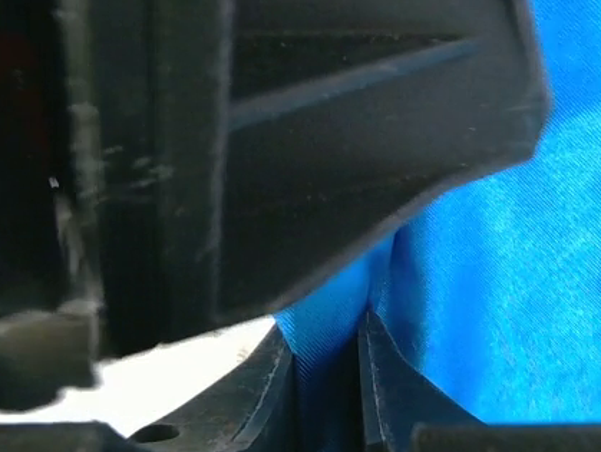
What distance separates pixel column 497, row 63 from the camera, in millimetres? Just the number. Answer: 81
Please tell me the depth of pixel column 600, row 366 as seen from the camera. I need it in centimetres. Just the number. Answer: 13.7
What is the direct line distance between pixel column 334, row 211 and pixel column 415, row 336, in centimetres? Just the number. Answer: 8.0
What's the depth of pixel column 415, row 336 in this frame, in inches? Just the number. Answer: 5.6
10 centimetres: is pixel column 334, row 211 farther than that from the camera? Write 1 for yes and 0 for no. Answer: 0
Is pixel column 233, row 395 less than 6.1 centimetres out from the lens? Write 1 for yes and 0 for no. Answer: 0
